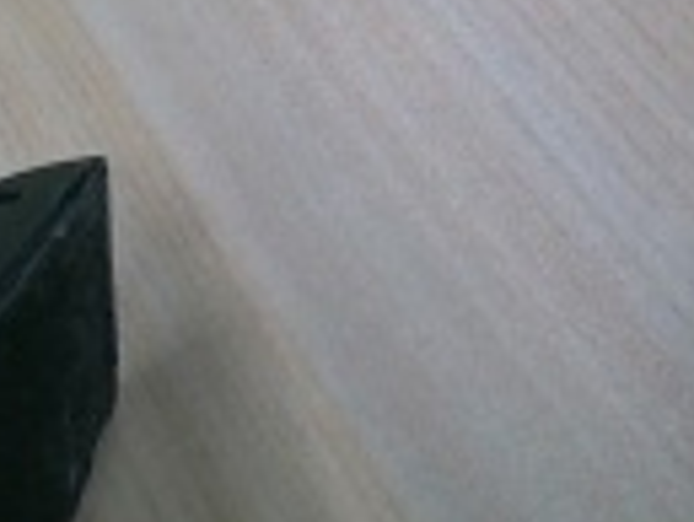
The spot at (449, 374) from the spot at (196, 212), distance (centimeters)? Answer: 3.0 centimeters.
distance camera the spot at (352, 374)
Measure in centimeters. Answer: 10.9 centimeters.
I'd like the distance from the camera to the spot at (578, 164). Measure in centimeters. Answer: 11.7 centimeters.
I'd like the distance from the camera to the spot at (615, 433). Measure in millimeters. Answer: 105 millimeters.
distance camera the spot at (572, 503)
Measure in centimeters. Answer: 10.3 centimeters.
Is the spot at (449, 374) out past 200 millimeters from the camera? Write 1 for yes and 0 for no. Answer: 0
